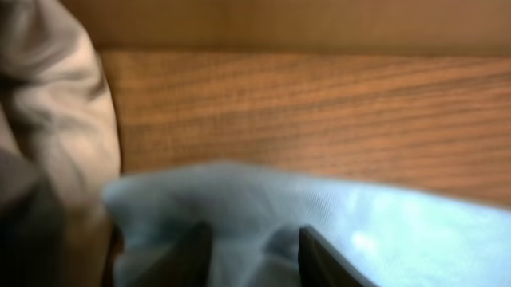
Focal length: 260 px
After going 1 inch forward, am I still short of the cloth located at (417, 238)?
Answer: No
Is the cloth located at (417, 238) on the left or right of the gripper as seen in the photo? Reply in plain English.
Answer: To reach the cloth located at (417, 238), the hand has to go right.
